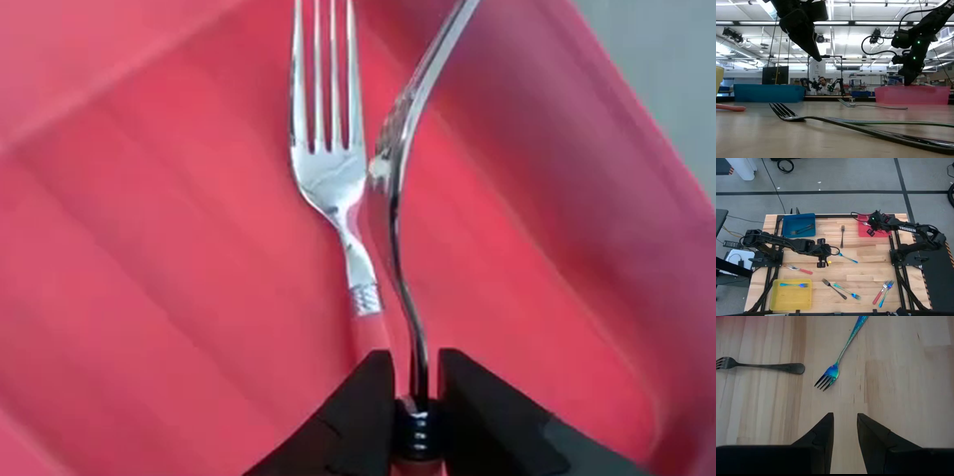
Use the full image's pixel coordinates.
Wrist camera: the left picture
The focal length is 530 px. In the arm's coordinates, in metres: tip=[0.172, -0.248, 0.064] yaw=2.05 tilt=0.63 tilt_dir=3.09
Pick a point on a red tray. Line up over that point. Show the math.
Red tray: pixel (98, 276)
Going straight down, the gripper lands at: (330, 370)
Gap right in the picture ≈ -0.070 m
Gap up in the picture ≈ 0.027 m
Picture right, in the arm's axes = (cos(yaw), sin(yaw)) = (cos(2.05), sin(2.05)) = (-0.461, 0.887)
Picture up, in the arm's axes = (-sin(yaw), cos(yaw)) = (-0.887, -0.461)
Move = gap right × picture right + gap up × picture up = -0.070 × (-0.461, 0.887) + 0.027 × (-0.887, -0.461) = (0.008, -0.075) m
New position = tip + move = (0.172, -0.248) + (0.008, -0.075) = (0.180, -0.323) m
Length of the move = √(0.008² + (-0.075)²) = 0.075 m
Lined up before the move (within 0.02 m)? 0.075 ≥ 0.02, so no
